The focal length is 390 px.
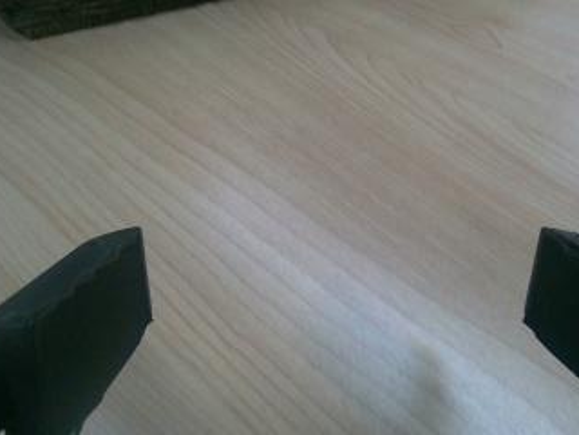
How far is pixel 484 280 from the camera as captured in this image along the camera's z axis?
150 millimetres

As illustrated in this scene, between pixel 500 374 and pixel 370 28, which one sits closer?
pixel 500 374

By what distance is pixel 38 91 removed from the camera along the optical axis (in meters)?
0.230

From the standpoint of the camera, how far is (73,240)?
0.578 feet

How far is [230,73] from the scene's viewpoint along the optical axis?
22.3cm

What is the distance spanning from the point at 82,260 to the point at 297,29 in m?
0.210

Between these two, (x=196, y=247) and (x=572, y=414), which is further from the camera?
(x=196, y=247)

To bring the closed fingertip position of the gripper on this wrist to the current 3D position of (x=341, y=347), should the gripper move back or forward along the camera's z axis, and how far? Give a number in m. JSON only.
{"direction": "forward", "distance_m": 0.030}

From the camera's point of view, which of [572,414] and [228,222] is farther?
[228,222]

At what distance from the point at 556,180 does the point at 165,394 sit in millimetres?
182

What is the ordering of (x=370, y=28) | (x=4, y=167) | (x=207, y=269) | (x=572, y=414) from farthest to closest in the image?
1. (x=370, y=28)
2. (x=4, y=167)
3. (x=207, y=269)
4. (x=572, y=414)

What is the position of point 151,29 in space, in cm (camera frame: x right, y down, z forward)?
(-8.8, -11.9, 25.1)

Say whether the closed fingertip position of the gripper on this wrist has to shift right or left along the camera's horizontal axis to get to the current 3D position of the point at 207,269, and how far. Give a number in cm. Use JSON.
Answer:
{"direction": "left", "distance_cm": 4.6}

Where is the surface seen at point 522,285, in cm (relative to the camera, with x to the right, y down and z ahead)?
(8.9, 2.6, 14.7)

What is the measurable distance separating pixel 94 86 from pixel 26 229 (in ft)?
0.307

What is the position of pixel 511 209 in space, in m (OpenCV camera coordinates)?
(0.094, -0.003, 0.164)

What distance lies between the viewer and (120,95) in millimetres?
222

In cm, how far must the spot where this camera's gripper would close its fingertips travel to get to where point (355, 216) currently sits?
6.0

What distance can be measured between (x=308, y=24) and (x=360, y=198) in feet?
0.428

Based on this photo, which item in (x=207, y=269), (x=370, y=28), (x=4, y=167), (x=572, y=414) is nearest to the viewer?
(x=572, y=414)

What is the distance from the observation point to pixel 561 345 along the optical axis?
0.254ft

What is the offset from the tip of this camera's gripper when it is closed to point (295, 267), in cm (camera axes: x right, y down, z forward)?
(-1.0, 1.4, 4.8)

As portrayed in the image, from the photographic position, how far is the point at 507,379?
0.431ft

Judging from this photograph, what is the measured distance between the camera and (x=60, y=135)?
0.690ft

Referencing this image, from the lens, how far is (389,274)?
15.4 cm

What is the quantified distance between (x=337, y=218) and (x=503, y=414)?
0.092 m

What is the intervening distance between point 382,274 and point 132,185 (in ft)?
0.400
